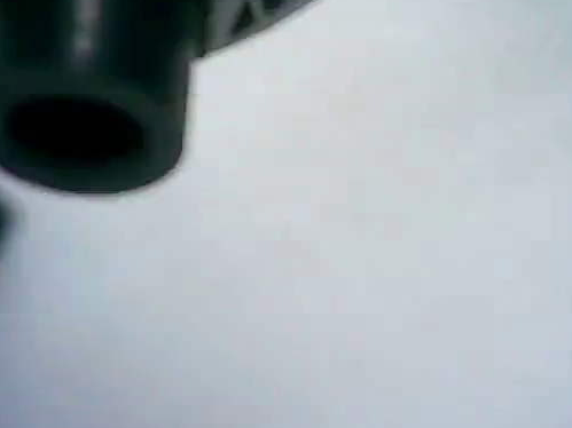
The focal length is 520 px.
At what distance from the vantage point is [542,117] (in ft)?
0.73

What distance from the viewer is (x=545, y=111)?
0.725ft

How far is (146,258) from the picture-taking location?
0.679ft

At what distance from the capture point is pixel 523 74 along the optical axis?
21.6cm

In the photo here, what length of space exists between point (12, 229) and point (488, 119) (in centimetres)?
19.3

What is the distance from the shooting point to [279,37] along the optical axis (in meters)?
0.20

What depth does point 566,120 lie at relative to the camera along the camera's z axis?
22.3 cm

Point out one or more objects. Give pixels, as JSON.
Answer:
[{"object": "black sleeve", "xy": [78, 101]}]

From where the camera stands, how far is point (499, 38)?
21.0cm

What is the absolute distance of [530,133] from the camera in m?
0.22

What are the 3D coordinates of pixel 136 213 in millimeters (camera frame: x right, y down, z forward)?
(-57, 0, 203)

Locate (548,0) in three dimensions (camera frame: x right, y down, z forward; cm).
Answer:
(10.9, -8.9, 21.0)
